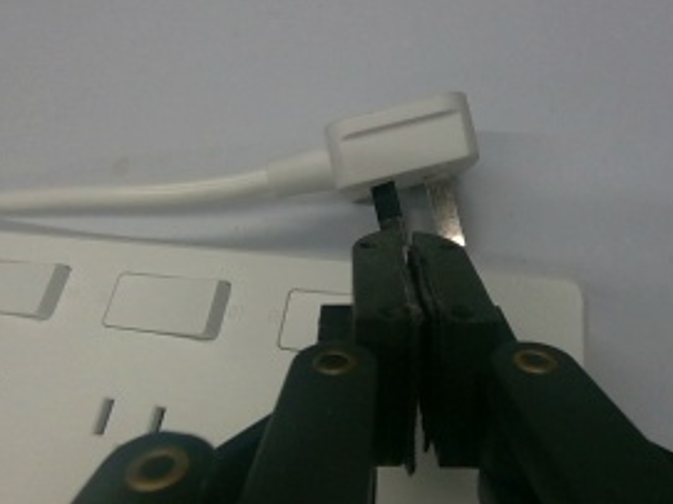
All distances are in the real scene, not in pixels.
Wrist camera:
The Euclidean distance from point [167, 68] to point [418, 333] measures 16.6 centimeters.
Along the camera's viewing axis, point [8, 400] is 12.7 centimeters out.
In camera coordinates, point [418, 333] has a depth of 7.9 centimeters.
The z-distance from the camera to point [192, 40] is 20.8 centimeters.
